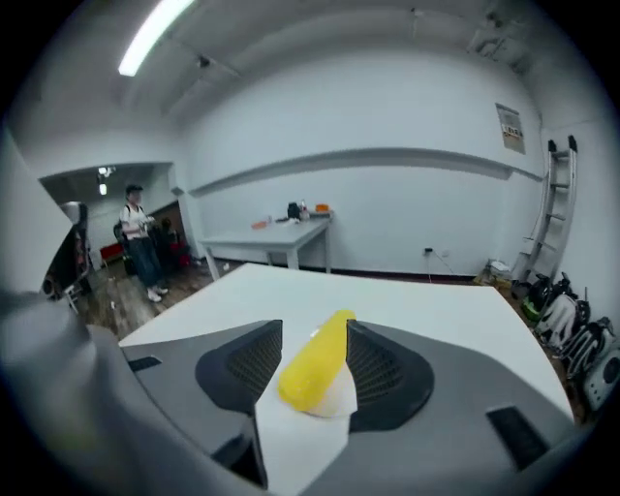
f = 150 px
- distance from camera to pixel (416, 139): 1.043 metres
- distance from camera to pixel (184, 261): 2.463 metres
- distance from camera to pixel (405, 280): 1.629 metres
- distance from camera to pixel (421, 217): 1.357 metres
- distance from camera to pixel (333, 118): 1.225 metres
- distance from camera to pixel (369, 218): 1.568 metres
